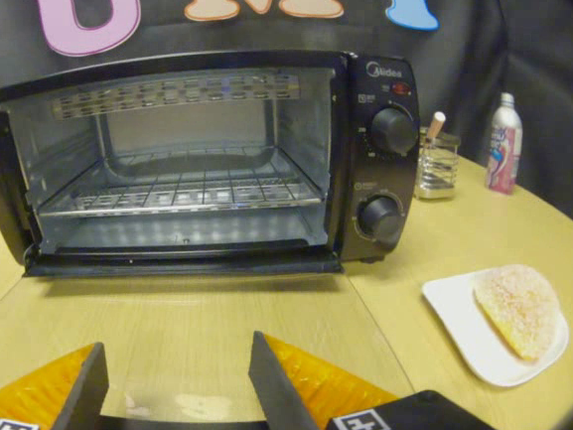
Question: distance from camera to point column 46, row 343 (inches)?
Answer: 6.7 in.

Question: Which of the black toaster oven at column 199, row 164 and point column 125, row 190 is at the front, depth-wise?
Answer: Point column 125, row 190.

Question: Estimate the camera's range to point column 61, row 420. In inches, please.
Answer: 2.3 in.

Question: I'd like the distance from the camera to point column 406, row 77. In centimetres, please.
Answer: 21.2 cm.

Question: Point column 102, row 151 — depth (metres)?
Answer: 0.372 m.

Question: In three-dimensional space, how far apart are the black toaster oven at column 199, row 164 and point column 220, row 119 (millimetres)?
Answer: 80 mm.

